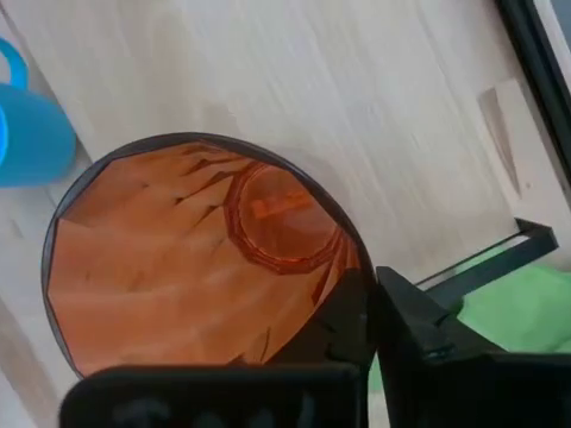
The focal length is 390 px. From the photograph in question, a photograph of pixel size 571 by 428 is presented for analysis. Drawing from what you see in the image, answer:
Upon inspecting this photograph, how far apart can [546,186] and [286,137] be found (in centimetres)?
25.3

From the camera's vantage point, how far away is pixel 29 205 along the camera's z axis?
0.392m

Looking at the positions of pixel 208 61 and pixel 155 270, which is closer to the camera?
pixel 155 270

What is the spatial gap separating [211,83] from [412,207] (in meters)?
0.220

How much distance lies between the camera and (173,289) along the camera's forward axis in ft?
0.462

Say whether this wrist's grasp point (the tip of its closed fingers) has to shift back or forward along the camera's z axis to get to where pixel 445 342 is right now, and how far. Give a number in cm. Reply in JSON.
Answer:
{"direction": "back", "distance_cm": 4.6}

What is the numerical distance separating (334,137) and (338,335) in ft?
1.016

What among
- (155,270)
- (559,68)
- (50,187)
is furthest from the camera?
(50,187)

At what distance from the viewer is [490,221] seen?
1.158 feet

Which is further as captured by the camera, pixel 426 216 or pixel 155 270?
pixel 426 216

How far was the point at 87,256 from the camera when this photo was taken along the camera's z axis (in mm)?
135

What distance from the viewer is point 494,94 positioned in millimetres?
340

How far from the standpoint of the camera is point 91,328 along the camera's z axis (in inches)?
5.21

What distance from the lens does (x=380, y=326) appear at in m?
0.084

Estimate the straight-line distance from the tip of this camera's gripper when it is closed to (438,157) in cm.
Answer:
28.1

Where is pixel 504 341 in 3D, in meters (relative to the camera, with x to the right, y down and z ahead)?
(0.211, 0.123, 0.349)

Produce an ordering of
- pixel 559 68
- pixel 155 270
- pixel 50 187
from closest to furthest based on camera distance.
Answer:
pixel 155 270 < pixel 559 68 < pixel 50 187

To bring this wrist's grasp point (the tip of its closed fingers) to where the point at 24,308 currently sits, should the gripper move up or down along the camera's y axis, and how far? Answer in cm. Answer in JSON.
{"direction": "down", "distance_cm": 7.4}

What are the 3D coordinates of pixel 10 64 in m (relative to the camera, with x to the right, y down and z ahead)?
(-0.227, -0.124, 0.344)

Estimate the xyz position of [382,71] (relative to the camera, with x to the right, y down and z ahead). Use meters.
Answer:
(0.090, -0.131, 0.347)

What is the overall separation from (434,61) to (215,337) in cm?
31.9

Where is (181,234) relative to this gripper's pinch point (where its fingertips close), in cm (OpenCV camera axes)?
(-5.9, -1.2, 3.8)

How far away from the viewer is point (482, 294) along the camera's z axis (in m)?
0.350

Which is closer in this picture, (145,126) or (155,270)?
(155,270)

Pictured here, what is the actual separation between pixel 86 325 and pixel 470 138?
33.8cm

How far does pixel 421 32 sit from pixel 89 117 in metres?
0.316

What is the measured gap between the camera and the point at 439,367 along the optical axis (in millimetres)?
54
